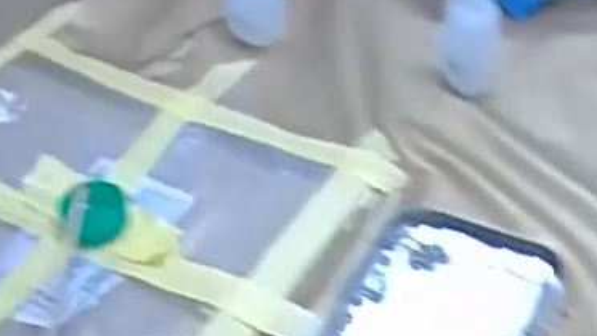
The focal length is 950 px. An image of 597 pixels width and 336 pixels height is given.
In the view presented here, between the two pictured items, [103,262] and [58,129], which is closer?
[103,262]

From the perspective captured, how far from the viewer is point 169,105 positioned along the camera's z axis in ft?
1.651

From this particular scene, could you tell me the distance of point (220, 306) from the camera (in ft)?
1.329

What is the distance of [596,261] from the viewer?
41.6 cm

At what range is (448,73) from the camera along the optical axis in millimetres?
521

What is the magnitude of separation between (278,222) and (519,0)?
0.207 m

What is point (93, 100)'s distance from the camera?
51.3cm

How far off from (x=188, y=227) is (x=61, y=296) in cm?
6.5

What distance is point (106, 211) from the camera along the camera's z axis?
1.464 ft

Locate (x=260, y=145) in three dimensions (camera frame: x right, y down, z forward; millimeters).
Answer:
(-19, -11, 471)

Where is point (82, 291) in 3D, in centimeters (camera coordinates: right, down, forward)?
(-9.5, 5.4, 42.1)

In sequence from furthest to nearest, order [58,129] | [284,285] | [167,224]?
[58,129] > [167,224] > [284,285]

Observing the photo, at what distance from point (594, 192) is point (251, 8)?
0.227 metres

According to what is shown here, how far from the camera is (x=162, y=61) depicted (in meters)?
0.530

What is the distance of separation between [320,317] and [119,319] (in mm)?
86

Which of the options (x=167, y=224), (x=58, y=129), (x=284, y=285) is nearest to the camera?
(x=284, y=285)

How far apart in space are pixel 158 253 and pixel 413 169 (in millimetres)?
128

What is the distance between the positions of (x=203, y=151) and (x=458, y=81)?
0.147 m

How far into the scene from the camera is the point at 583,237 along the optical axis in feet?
1.397

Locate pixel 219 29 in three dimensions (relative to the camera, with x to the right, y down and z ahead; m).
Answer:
(-0.047, -0.081, 0.555)

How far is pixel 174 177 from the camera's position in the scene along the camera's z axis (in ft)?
1.564

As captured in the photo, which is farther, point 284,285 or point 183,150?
point 183,150

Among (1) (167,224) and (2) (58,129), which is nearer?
(1) (167,224)
